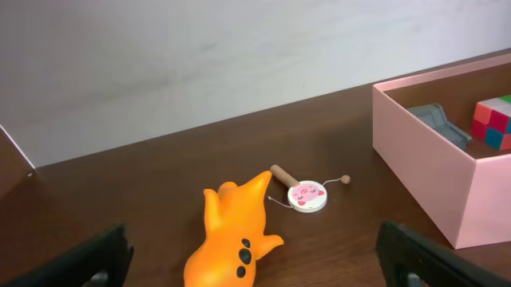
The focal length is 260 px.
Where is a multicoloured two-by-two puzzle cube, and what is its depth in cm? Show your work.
Position in the image: (492, 115)
Opposite edges: (491, 99), (491, 145)
Size in the image = 145 - 99 = 46 px
Actual size ~ 6.1 cm
Depth = focal length * actual size / size in the image = 260 * 6.1 / 46 = 34.5 cm
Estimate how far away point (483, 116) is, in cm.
34.4
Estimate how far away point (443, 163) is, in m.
0.230
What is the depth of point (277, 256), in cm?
27.9
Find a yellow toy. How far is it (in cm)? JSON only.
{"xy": [220, 264], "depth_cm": 21.6}
